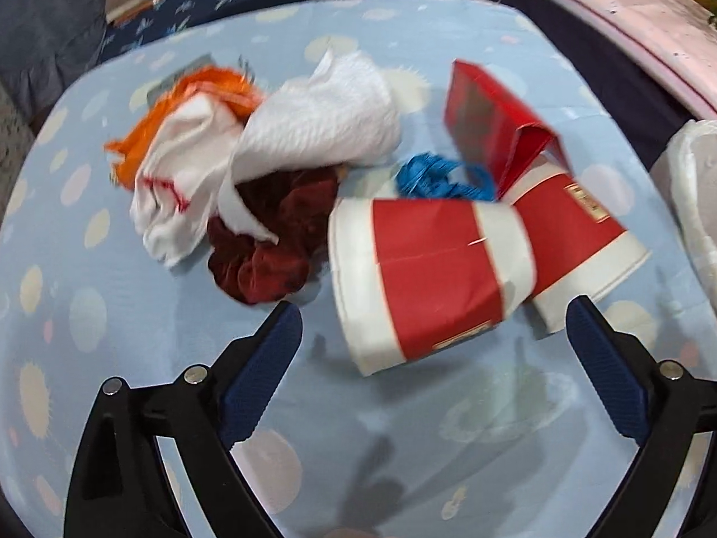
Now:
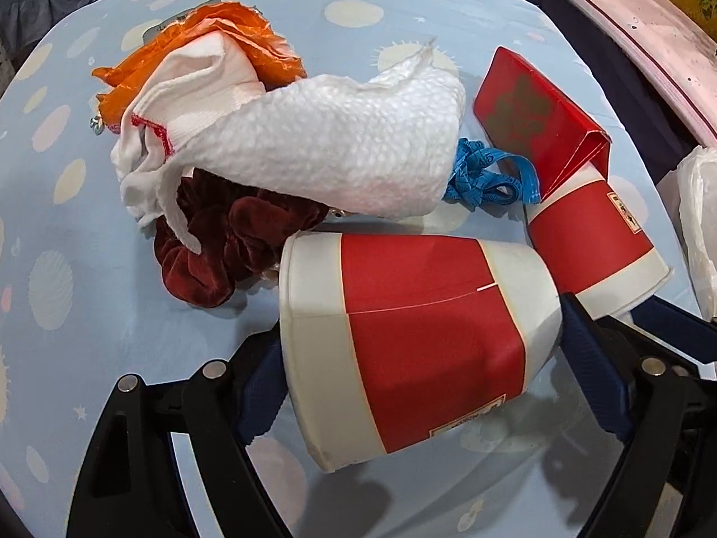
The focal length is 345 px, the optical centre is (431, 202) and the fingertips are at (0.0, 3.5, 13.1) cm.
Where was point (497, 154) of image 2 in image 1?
[453, 165]
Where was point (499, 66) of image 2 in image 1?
[456, 79]
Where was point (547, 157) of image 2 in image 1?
[495, 160]
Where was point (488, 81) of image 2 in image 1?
[451, 95]
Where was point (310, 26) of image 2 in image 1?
[292, 67]
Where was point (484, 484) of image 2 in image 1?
[466, 472]
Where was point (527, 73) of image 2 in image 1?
[474, 80]
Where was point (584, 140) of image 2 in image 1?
[519, 136]
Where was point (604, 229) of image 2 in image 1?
[567, 222]
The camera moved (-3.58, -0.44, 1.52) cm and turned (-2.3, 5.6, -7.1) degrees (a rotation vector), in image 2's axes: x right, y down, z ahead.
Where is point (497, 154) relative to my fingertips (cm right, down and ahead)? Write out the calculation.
Same point in image 1: (453, 165)
Lens distortion: small
Without the rotation = (453, 165) rotated by (2.3, -5.6, 7.1) degrees = (425, 152)
Disparity in x = 425 - 497 = -72 px
Pixels from centre = 425 - 431 = -6 px
Depth = (focal length × move right - pixels from centre × move ahead) / disparity = (345 × (-3.58) - (-6) × 1.52) / (-72) = (-1235.1 - (-9.12)) / (-72) = -1225.98 / (-72) = 17.0 cm
Right of the camera = (x - centre x) × depth / focal length = (497 - 431) × 17.0 / 345 = 3.3 cm
Down from the camera = (y - centre y) × depth / focal length = (154 - 202) × 17.0 / 345 = -2.4 cm
From the fingertips = (right, down, depth) - fingertips = (3.3, -2.4, 17.0) - (0.0, 3.5, 13.1) = (3.3, -5.9, 3.9) cm
Between the fingers? no
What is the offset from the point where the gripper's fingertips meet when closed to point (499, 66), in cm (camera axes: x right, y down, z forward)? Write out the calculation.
Same point in image 1: (456, 79)
Lens distortion: small
Without the rotation = (456, 79) rotated by (2.3, -5.6, 7.1) degrees = (438, 66)
Disparity in x = 438 - 499 = -61 px
Pixels from centre = 438 - 431 = 7 px
Depth = (focal length × move right - pixels from centre × move ahead) / disparity = (345 × (-3.58) - 7 × 1.52) / (-61) = (-1235.1 - 10.64) / (-61) = -1245.74 / (-61) = 20.4 cm
Right of the camera ≈ 4.4 cm
Down from the camera ≈ -8.6 cm
From the fingertips = (right, down, depth) - fingertips = (4.4, -8.6, 20.4) - (0.0, 3.5, 13.1) = (4.4, -12.1, 7.3) cm
Between the fingers? no
